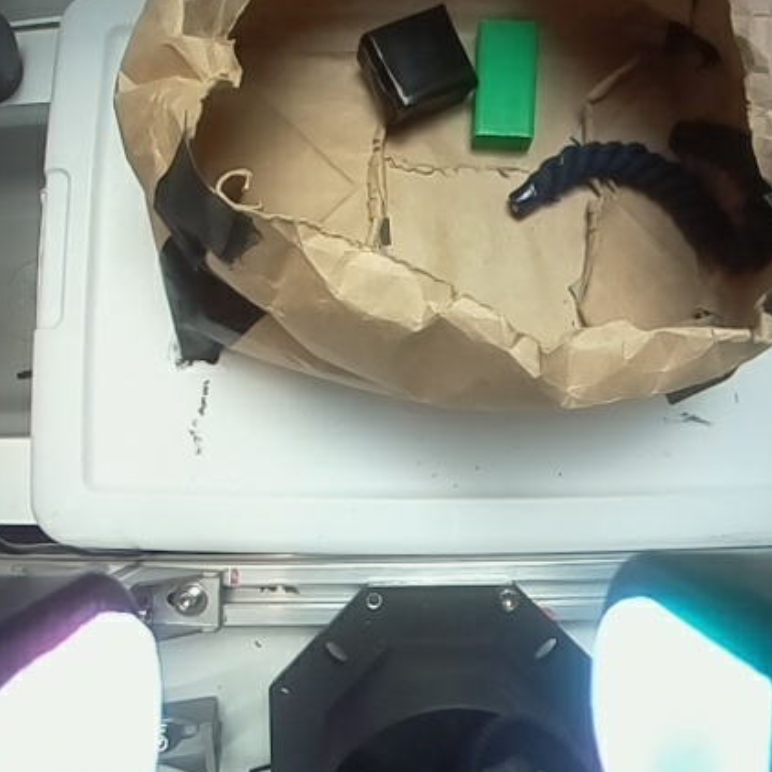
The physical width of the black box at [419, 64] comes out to 4.8 cm.
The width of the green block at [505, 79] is 2.9 cm.
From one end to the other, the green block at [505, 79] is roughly 6.6 cm.
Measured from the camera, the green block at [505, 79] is 28.9 cm away.
